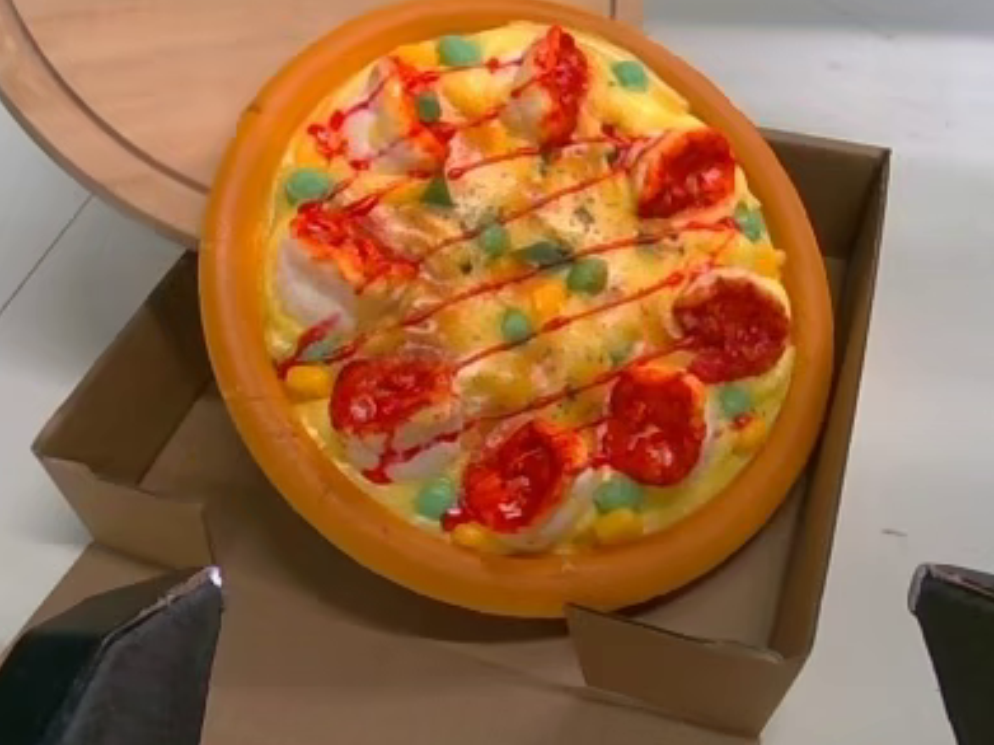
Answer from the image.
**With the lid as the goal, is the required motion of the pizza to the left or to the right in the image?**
left

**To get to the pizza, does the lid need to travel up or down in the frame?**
down

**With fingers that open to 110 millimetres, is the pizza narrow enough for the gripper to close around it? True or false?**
False.

